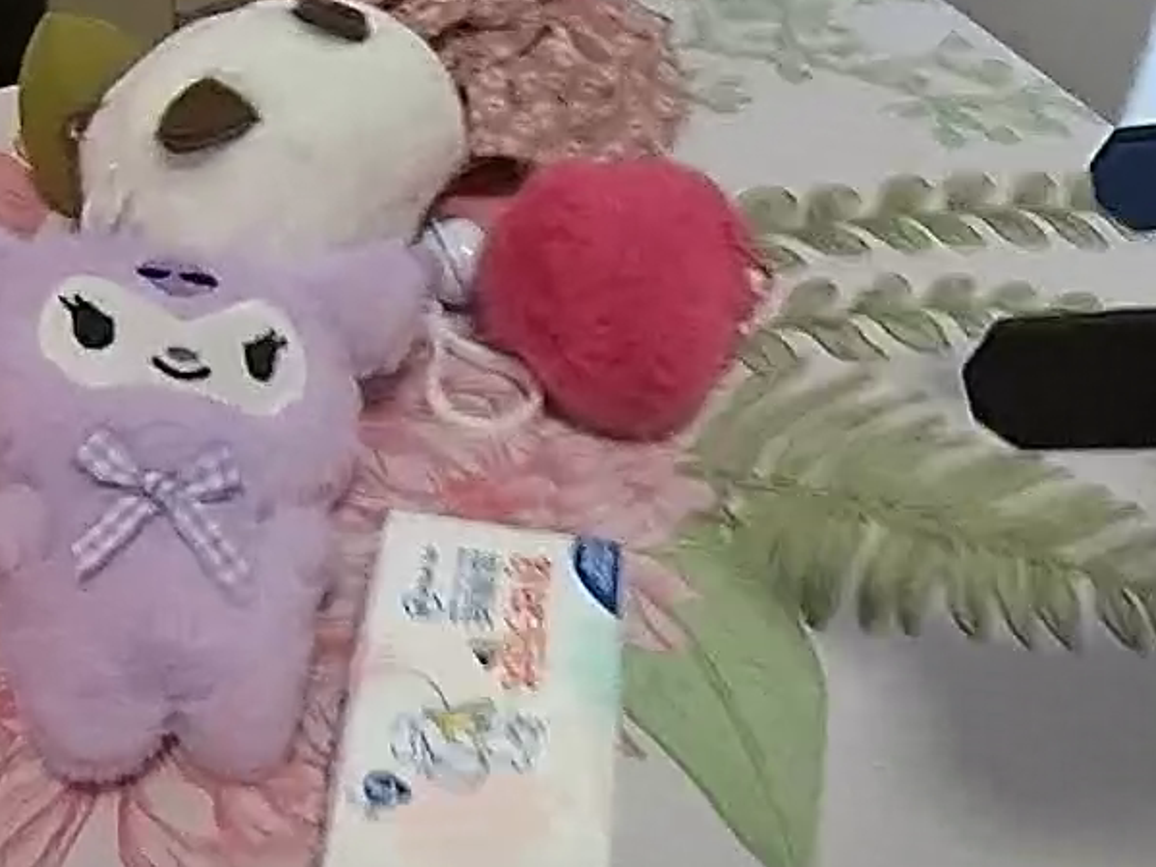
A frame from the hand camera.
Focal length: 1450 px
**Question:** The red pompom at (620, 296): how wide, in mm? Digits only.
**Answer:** 58

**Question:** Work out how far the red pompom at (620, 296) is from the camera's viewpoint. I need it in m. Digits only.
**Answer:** 0.278

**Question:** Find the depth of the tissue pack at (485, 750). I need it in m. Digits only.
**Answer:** 0.216

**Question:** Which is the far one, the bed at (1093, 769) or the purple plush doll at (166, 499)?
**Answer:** bed

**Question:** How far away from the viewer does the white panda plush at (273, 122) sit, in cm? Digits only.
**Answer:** 25.8

